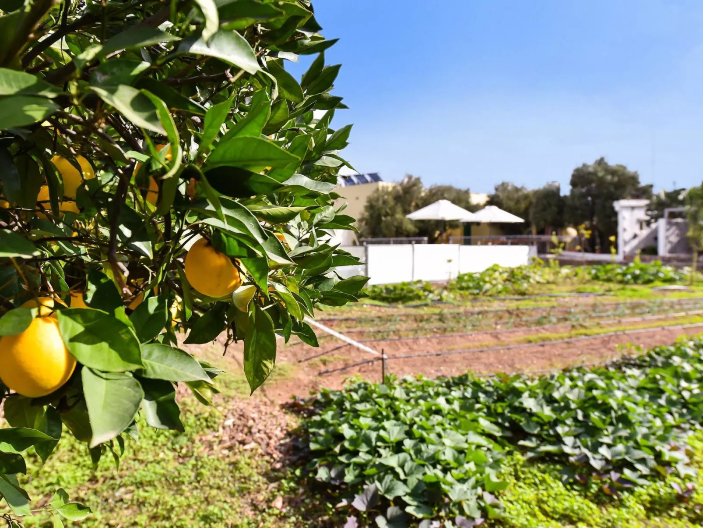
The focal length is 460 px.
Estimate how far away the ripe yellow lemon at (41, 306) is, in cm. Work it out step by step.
Endpoints: (21, 306), (65, 306)
Actual size ~ 4.8 cm
Size in the image = 65 - 21 = 44 px
Distance = focal length * actual size / size in the image = 460 * 4.8 / 44 = 50.2 cm
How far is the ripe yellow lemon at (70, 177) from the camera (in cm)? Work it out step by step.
Endpoints: (58, 155), (74, 198)
Actual size ~ 7.4 cm
Size in the image = sqrt((74 - 58)**2 + (198 - 155)**2) = 46 px
Distance = focal length * actual size / size in the image = 460 * 7.4 / 46 = 74.0 cm
